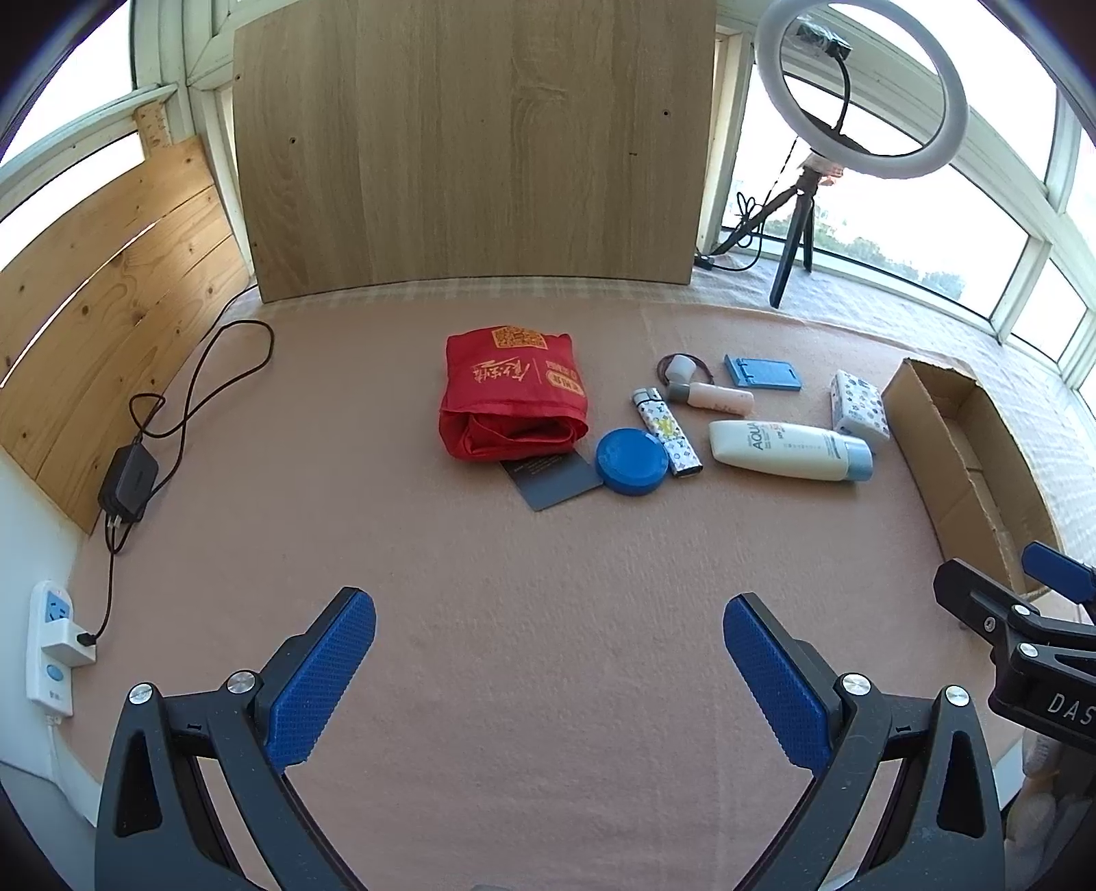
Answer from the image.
After a 90-degree counterclockwise rotation of the image, is the white AQUA tube positioned below or above the dark card located at (552, 480)?
Answer: Above.
Would someone be mistaken to describe the folded red bag located at (511, 395) as bigger than the dark card located at (552, 480)?
Answer: No.
Turning the camera which way, right or left, would succeed in moving the white AQUA tube toward the centre of the frame?
Answer: Right.
Held at the same distance in front of a wrist camera, which would block less of the view, the blue round tin located at (632, 461) or the folded red bag located at (511, 395)?
Answer: The blue round tin.
